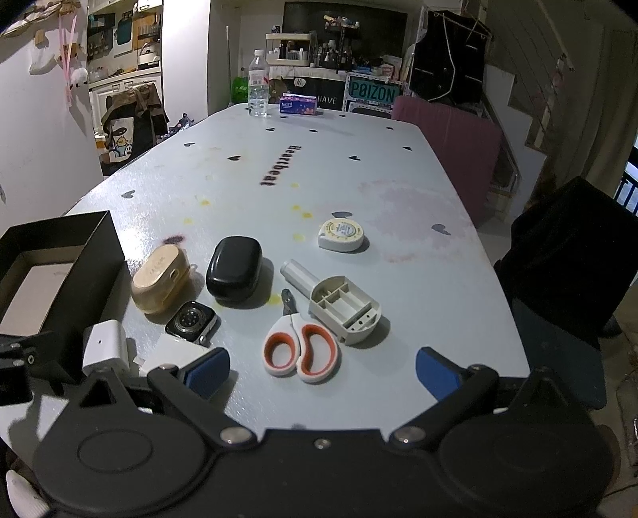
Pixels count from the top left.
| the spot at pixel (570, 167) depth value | 6.2 ft |
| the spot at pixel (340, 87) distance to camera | 5.5 ft |
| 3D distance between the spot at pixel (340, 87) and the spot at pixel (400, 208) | 5.5 ft |
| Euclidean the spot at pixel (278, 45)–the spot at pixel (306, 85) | 1.3 ft |
